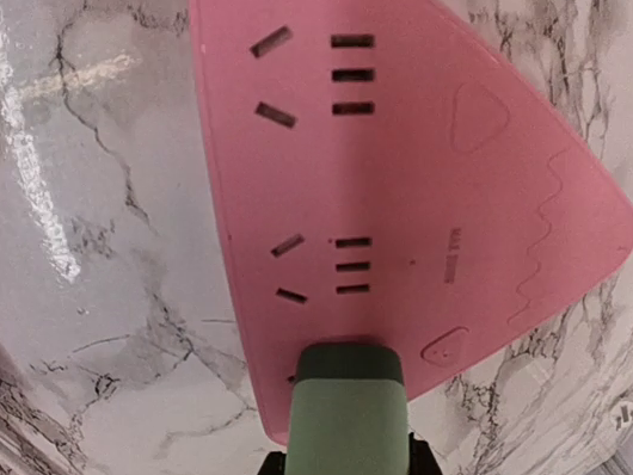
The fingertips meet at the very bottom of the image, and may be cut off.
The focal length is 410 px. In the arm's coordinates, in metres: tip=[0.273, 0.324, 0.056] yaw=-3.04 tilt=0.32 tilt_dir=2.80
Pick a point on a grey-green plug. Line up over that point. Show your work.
Grey-green plug: at (346, 437)
Going straight down, the gripper lands at: (284, 326)
Offset right in the picture ≈ 0.001 m
Offset up in the picture ≈ 0.023 m (measured in the arm's xy plane; from this camera angle, the point appears below the landing spot)
Picture right, in the arm's axes = (cos(yaw), sin(yaw)) = (cos(-3.04), sin(-3.04)) = (-0.995, -0.101)
Picture up, in the arm's axes = (-sin(yaw), cos(yaw)) = (0.101, -0.995)
Move = offset right * picture right + offset up * picture up = 0.001 * (-0.995, -0.101) + 0.023 * (0.101, -0.995) = (0.001, -0.023) m
New position = tip + move = (0.273, 0.324) + (0.001, -0.023) = (0.274, 0.301) m
Distance to move = sqrt(0.001^2 + (-0.023)^2) = 0.023 m
Lined up before the move (within 0.02 m)? 0.023 >= 0.02, so no
